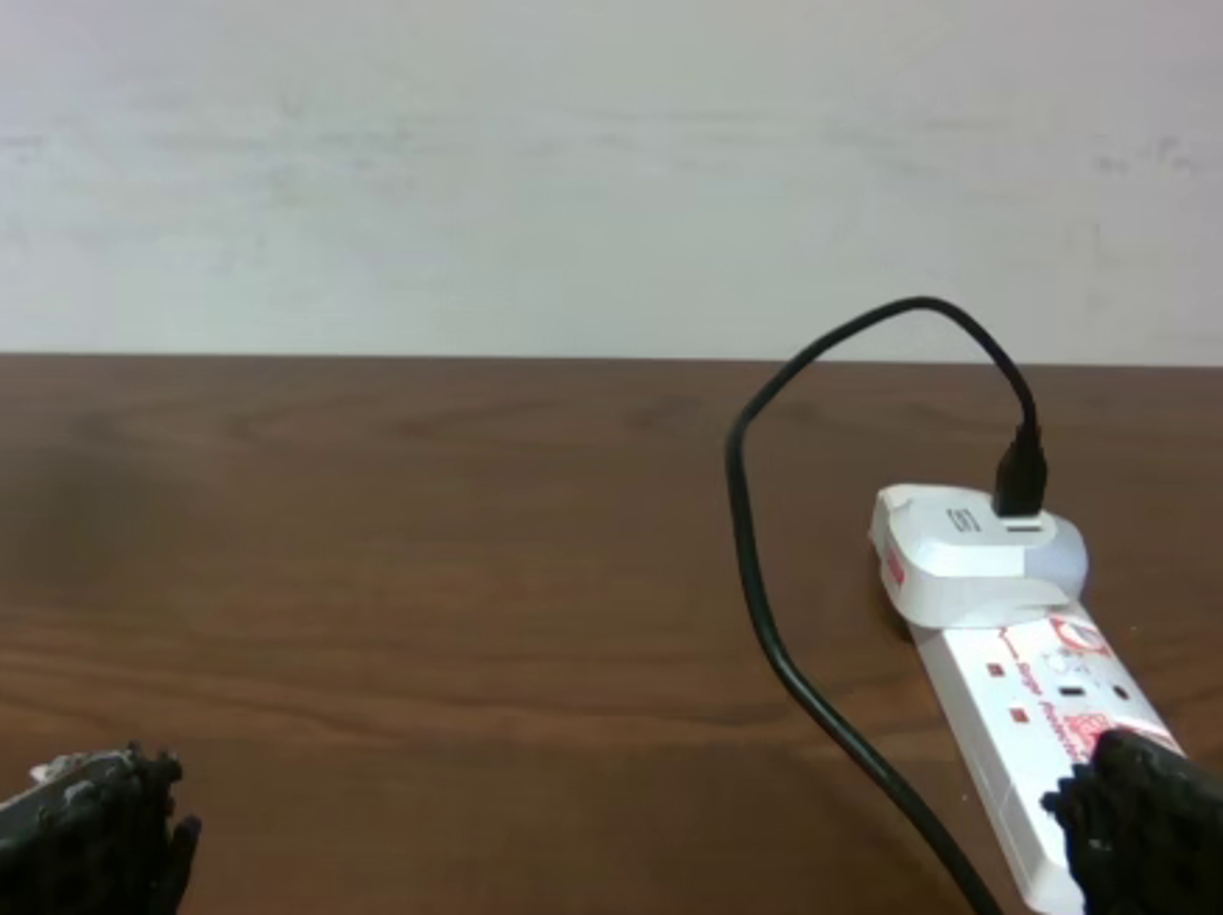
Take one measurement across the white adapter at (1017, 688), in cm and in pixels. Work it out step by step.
Real size ≈ 6.6 cm
Edge pixels: (949, 719), (1108, 648)
Apparent size = sqrt((1108 - 949)^2 + (719 - 648)^2) = 174 px
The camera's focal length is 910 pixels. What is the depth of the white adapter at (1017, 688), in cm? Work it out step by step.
Distance = focal length * real size / apparent size = 910 * 6.6 / 174 = 34.5 cm
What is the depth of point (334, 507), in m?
0.46
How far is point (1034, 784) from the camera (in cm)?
27.8
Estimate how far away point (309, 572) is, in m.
0.41
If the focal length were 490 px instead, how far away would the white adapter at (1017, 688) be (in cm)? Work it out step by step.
Distance = focal length * real size / apparent size = 490 * 6.6 / 174 = 18.6 cm
